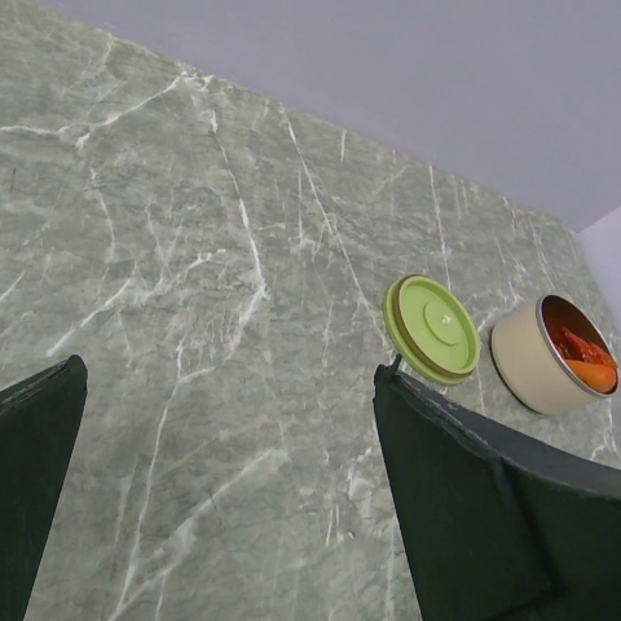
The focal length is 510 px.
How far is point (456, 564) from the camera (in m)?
0.090
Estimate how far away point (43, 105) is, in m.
0.389
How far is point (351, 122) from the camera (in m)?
0.606
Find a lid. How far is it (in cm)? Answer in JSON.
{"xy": [432, 329], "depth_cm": 48.0}
